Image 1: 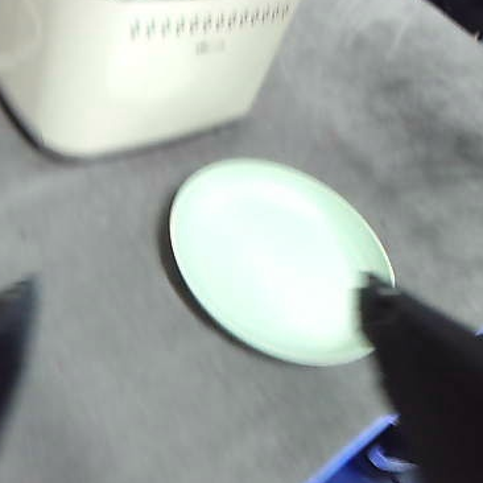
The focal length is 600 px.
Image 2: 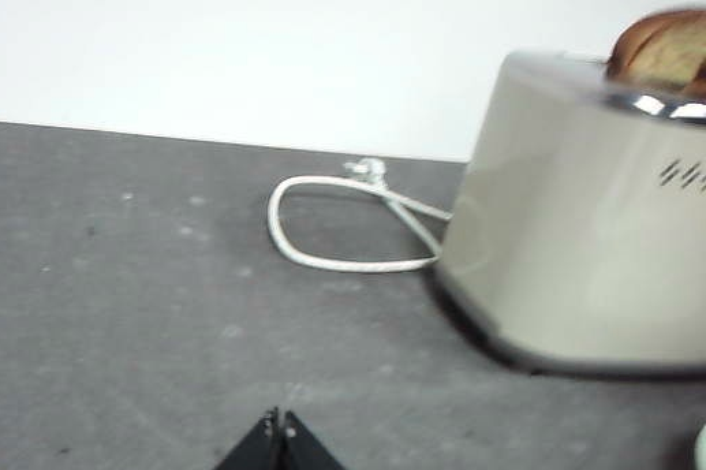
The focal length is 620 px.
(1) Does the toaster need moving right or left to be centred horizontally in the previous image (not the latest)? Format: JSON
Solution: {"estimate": "right"}
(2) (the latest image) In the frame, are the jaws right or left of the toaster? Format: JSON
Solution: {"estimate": "left"}
